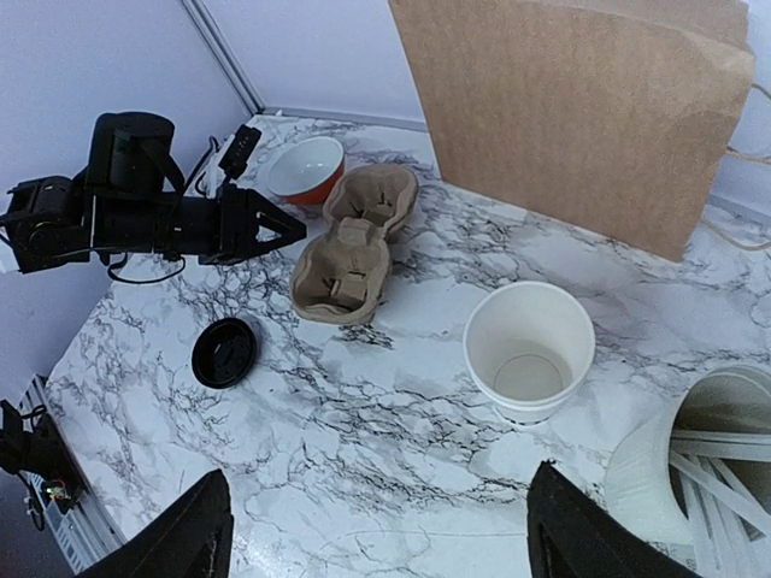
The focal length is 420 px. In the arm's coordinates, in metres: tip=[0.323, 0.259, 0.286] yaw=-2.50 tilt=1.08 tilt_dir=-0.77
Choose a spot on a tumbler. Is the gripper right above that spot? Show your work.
Tumbler: pixel (711, 458)
Going straight down, the gripper lands at: (472, 521)
Error right in the image ≈ 0.180 m
Error up in the image ≈ 0.005 m
Image right, in the arm's axes = (cos(yaw), sin(yaw)) = (cos(-2.50), sin(-2.50)) = (-0.801, -0.598)
Image up, in the arm's axes = (-sin(yaw), cos(yaw)) = (0.598, -0.801)
Move = error right * image right + error up * image up = 0.180 * (-0.801, -0.598) + 0.005 * (0.598, -0.801) = (-0.141, -0.112) m
Target = tip + move = (0.323, 0.259) + (-0.141, -0.112) = (0.182, 0.147) m
Distance to move = sqrt((-0.141)^2 + (-0.112)^2) = 0.180 m
Lined up (within 0.02 m)? 0.180 >= 0.02, so no
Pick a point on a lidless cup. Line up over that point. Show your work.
Lidless cup: pixel (530, 349)
Going straight down, the gripper lands at: (472, 521)
Error right in the image ≈ 0.068 m
Error up in the image ≈ 0.139 m
Image right, in the arm's axes = (cos(yaw), sin(yaw)) = (cos(-2.50), sin(-2.50)) = (-0.801, -0.598)
Image up, in the arm's axes = (-sin(yaw), cos(yaw)) = (0.598, -0.801)
Move = error right * image right + error up * image up = 0.068 * (-0.801, -0.598) + 0.139 * (0.598, -0.801) = (0.029, -0.152) m
Target = tip + move = (0.323, 0.259) + (0.029, -0.152) = (0.352, 0.107) m
Distance to move = sqrt(0.029^2 + (-0.152)^2) = 0.155 m
Lined up already (within 0.02 m)? 0.155 >= 0.02, so no
